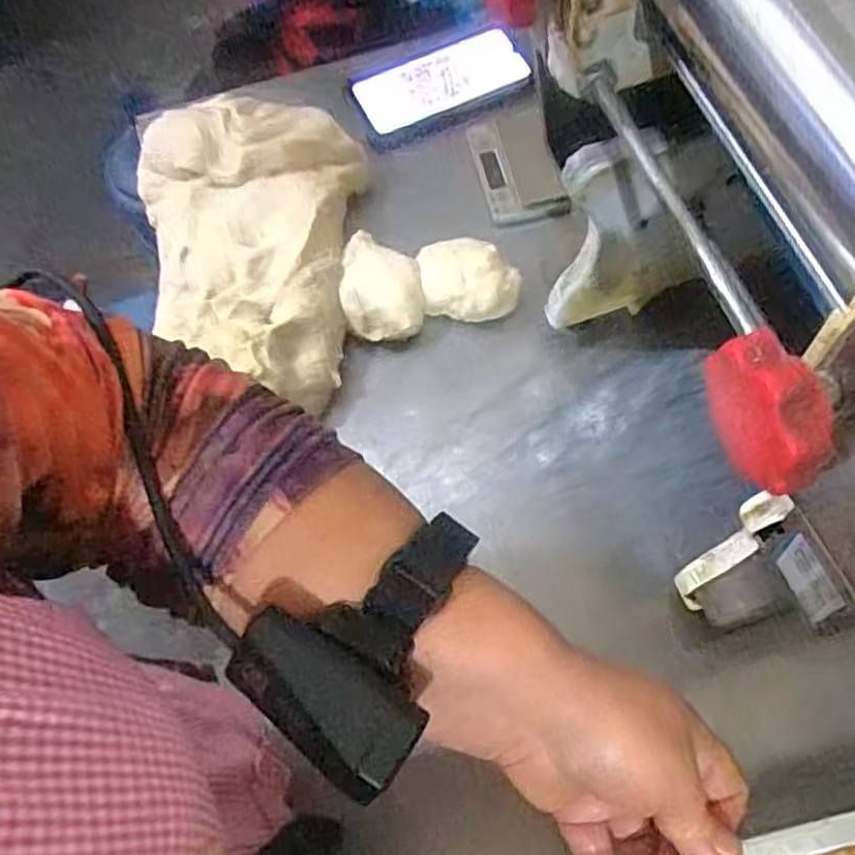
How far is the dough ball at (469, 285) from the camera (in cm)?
59.3
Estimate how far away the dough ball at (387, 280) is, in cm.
58.0
